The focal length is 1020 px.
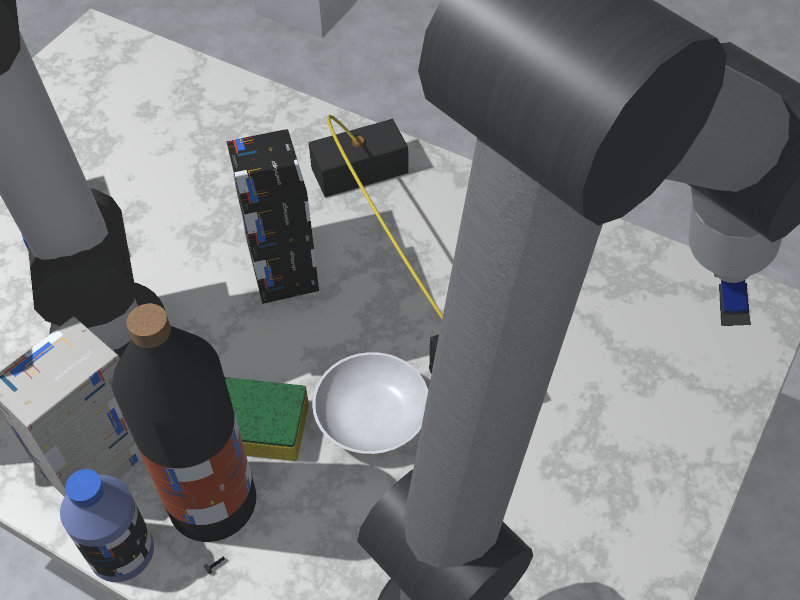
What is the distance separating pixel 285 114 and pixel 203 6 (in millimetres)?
1605

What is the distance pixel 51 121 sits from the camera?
2.794 feet

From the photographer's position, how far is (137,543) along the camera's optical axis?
935 millimetres

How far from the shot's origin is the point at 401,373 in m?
1.078

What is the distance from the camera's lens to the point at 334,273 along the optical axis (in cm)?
118.2

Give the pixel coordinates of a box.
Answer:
(68,406)

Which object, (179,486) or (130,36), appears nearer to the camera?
(179,486)

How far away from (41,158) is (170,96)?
53.0 cm

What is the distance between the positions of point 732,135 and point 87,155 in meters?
0.958

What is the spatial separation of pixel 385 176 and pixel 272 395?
1.152 feet

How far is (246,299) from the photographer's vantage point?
116.1 centimetres

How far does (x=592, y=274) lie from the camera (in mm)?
1178

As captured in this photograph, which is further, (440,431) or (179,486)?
(179,486)

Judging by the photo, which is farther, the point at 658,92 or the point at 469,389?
the point at 469,389

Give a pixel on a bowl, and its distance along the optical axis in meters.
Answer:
[370,403], 1.074 meters

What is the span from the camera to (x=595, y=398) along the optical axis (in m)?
1.079

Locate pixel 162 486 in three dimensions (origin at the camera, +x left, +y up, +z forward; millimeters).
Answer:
(211, -166, 906)

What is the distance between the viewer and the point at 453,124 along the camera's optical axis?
2.511 meters

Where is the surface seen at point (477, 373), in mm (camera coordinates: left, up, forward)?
(-43, -41, 563)
